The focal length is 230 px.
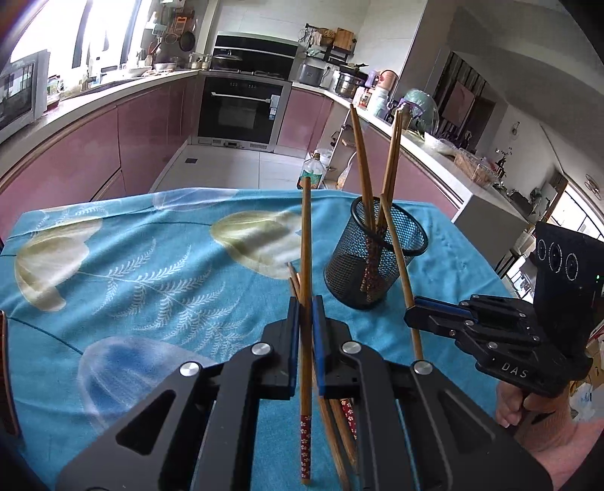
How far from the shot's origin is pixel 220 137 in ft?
6.91

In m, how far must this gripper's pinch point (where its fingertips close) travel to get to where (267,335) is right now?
0.04

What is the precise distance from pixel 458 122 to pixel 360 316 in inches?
161.25

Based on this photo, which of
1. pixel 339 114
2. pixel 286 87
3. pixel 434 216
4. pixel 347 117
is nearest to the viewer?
pixel 434 216

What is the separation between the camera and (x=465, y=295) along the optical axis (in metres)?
0.33

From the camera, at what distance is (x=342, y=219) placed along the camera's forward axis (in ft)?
1.23

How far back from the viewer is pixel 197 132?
1.99 meters

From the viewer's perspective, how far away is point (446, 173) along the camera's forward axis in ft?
2.15

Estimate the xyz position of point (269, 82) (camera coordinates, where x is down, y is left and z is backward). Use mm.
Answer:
(-1515, 327, -1778)

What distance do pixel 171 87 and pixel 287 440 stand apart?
1826 mm

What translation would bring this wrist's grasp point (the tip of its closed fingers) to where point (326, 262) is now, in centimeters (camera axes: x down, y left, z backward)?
(-1.1, -2.9, -16.8)

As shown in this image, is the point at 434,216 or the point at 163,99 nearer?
the point at 434,216

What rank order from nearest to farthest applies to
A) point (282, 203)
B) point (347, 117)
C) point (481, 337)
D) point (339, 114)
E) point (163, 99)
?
1. point (481, 337)
2. point (282, 203)
3. point (163, 99)
4. point (347, 117)
5. point (339, 114)

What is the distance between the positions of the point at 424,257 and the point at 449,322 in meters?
0.26

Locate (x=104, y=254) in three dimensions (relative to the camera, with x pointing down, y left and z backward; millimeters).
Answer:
(12, 231, -195)

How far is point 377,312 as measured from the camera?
25.9cm

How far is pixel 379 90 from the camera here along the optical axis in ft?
4.63

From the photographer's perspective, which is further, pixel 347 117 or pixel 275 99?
pixel 275 99

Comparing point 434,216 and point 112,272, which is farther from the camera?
point 434,216

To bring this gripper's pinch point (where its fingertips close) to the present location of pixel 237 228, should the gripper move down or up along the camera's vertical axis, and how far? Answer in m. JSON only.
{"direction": "up", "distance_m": 0.055}

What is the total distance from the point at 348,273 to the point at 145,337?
0.21 meters

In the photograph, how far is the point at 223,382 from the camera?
60mm

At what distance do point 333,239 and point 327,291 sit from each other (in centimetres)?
9.4

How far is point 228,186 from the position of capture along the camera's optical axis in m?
1.68

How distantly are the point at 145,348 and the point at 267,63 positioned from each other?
8.809 feet

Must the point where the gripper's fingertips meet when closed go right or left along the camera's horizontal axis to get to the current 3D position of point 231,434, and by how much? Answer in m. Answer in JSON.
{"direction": "left", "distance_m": 0.018}

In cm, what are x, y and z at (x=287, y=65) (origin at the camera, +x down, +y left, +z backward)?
(-193.1, 18.2, -197.4)
